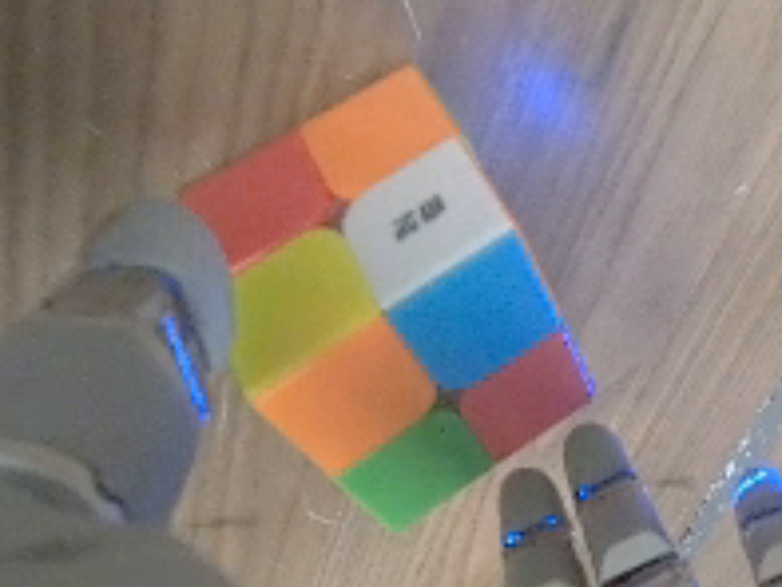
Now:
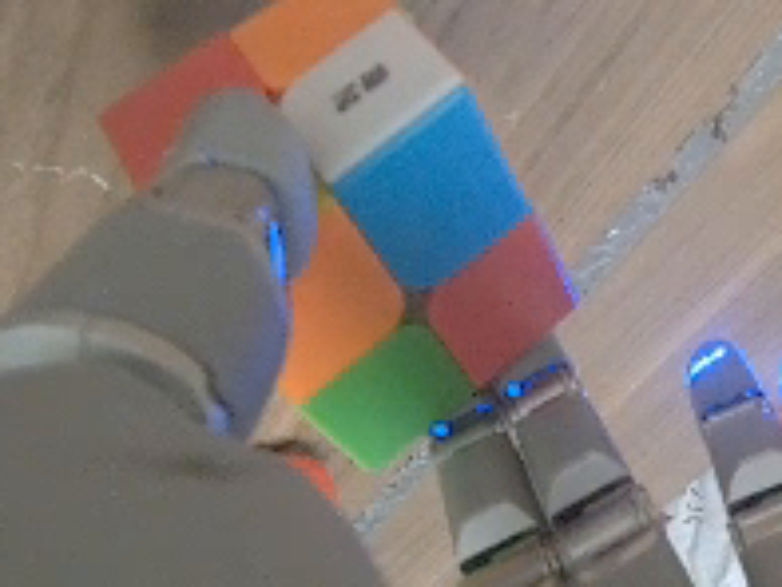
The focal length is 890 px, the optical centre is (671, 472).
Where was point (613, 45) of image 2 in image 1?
out of view
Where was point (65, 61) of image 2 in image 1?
hidden
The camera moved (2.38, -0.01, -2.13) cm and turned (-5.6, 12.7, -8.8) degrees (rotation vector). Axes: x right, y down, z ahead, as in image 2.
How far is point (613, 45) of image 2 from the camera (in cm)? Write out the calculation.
Same point in image 1: out of view, so can't triangulate
Depth ≈ 24.7 cm
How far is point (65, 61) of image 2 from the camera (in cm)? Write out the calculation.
Same point in image 1: hidden, so can't triangulate
Depth ≈ 17.6 cm
